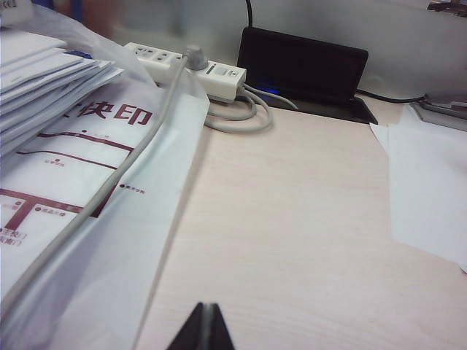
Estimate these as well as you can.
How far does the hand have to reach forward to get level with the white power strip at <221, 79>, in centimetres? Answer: 41.5 centimetres
